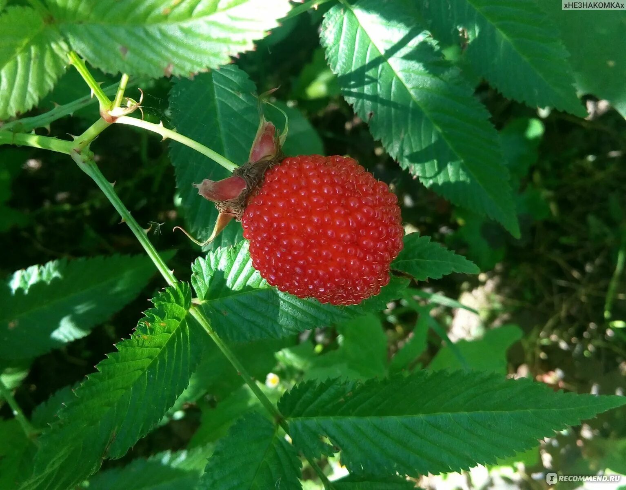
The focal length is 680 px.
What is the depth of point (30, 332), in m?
0.174
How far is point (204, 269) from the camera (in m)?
0.142
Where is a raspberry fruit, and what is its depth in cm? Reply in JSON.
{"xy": [323, 228], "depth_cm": 12.3}
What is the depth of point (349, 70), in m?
0.160
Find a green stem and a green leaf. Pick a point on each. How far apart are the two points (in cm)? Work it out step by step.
Green stem: pixel (194, 309), depth ≈ 13.7 cm
Green leaf: pixel (263, 301), depth ≈ 14.1 cm
Difference across the image ≈ 1.4 cm
Depth difference = 14.1 − 13.7 = 0.4 cm
Distance = √(difference across the image² + depth difference²) = √(1.4² + 0.4²) = 1.5 cm
